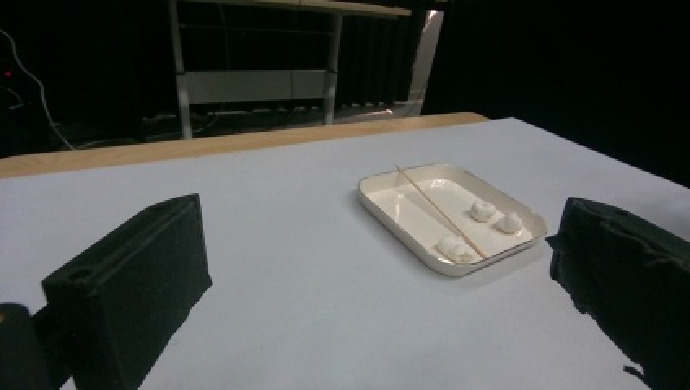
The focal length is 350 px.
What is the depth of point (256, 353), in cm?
21.1
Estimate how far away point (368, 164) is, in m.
0.447
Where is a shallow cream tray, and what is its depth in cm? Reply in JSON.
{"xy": [391, 199], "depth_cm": 37.9}
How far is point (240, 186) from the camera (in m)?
0.369
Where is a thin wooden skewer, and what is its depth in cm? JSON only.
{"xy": [467, 239], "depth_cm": 33.1}
